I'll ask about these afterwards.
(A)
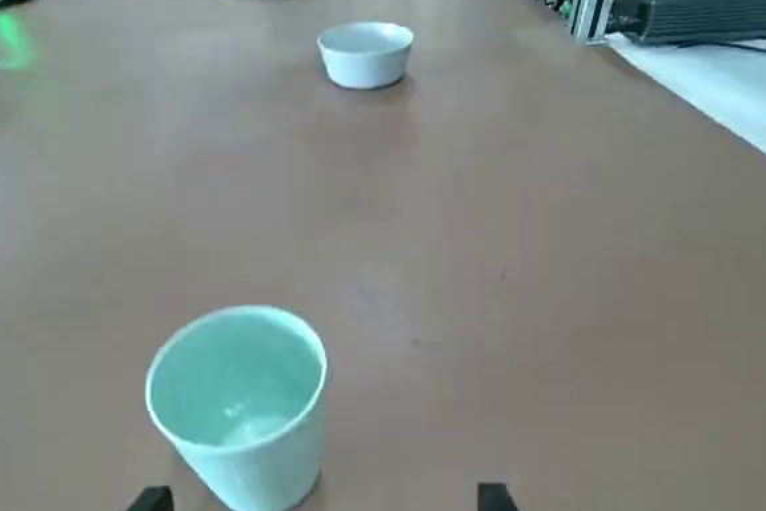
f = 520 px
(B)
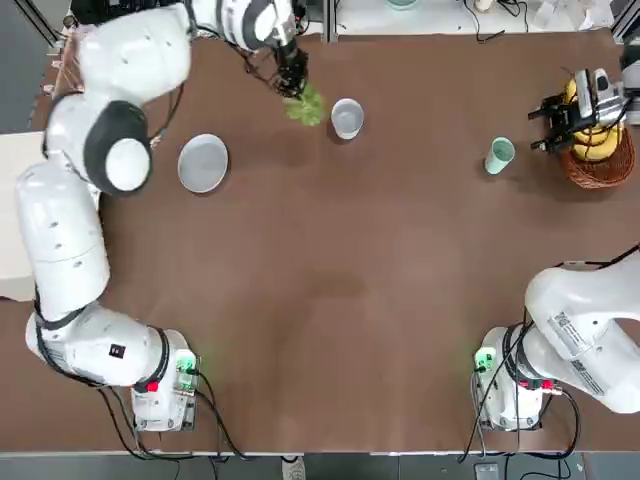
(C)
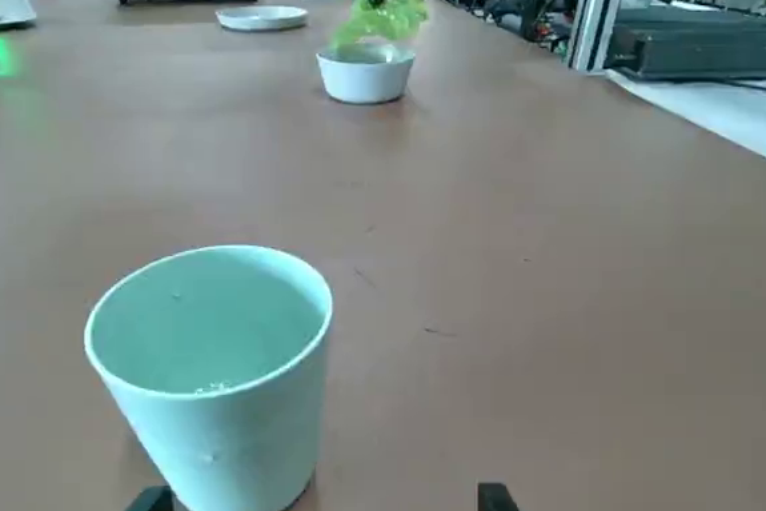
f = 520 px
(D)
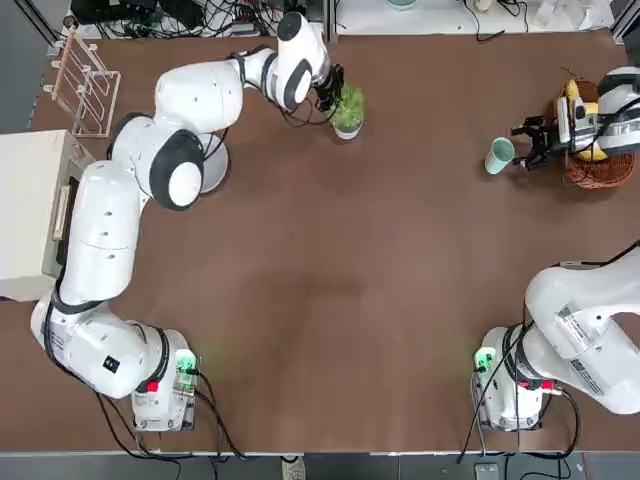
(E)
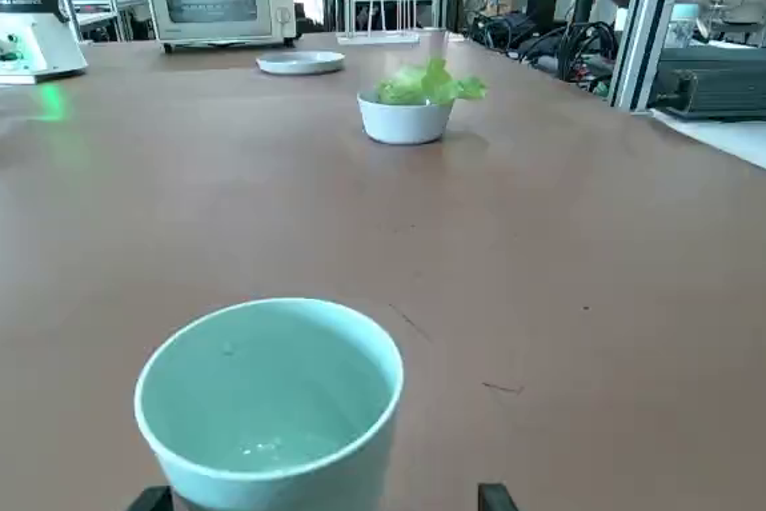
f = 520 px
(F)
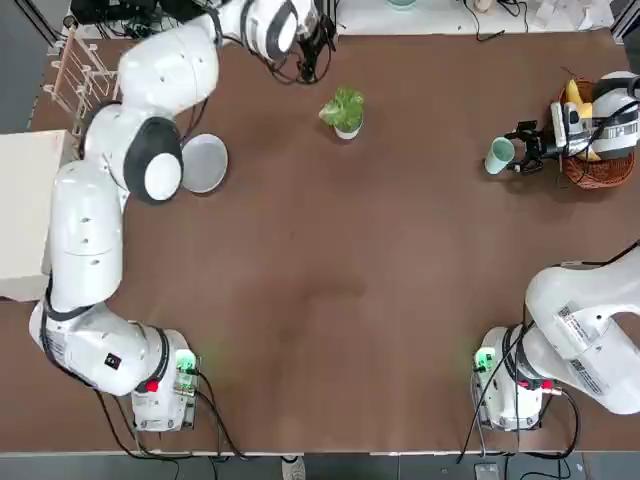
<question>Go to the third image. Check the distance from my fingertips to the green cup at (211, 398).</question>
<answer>Around 0.048 meters to the green cup at (211, 398).</answer>
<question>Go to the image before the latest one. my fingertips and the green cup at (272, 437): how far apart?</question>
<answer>Approximately 0.057 meters.</answer>
